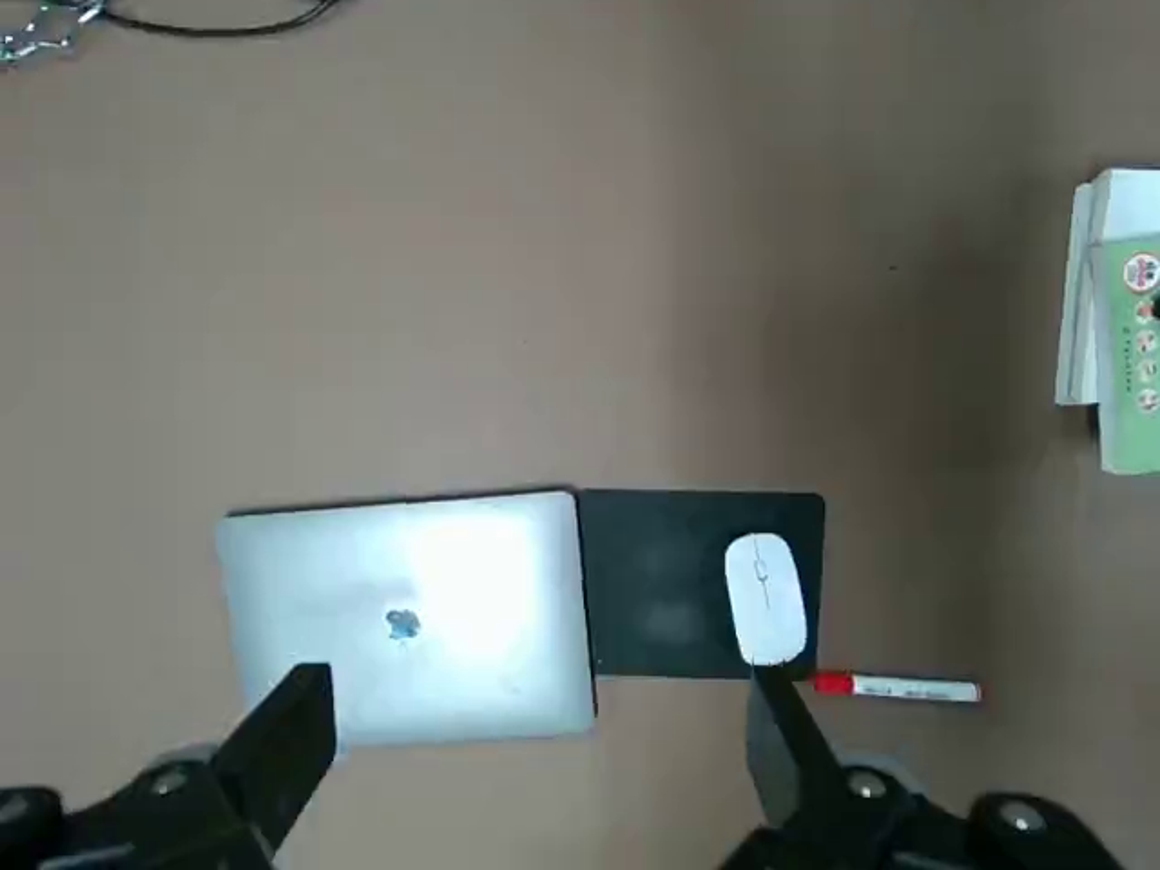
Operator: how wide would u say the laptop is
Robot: 208 mm
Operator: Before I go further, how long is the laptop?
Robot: 303 mm
